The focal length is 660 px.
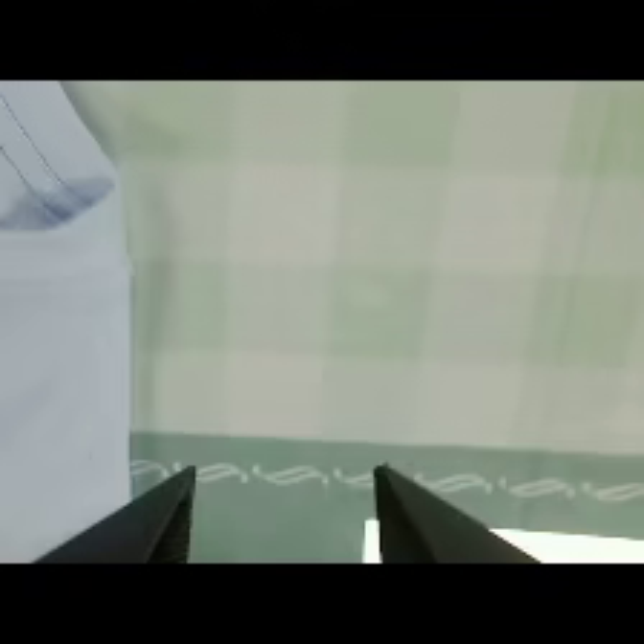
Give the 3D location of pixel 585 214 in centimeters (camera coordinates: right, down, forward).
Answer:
(11.6, -5.5, 25.1)

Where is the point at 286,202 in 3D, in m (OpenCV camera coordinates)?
(0.003, -0.060, 0.253)

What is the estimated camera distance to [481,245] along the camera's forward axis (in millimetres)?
256

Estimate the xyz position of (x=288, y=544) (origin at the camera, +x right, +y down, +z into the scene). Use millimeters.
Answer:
(4, 87, 308)

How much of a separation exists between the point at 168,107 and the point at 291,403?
0.418 ft

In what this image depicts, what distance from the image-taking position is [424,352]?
0.27 meters

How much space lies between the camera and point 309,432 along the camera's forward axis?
28.7cm

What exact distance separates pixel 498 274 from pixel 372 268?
0.163 ft

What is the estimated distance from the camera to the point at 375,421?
28.3cm

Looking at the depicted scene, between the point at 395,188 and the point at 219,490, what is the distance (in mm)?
152

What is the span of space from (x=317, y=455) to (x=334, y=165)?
123 millimetres

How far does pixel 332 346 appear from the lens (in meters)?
0.27

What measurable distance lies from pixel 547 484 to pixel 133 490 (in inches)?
7.27

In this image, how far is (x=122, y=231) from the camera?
0.26 m

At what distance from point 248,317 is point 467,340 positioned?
90 mm

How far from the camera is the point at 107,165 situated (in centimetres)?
25.0

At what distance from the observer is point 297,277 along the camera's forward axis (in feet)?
0.86

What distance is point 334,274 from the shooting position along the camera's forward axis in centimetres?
26.2
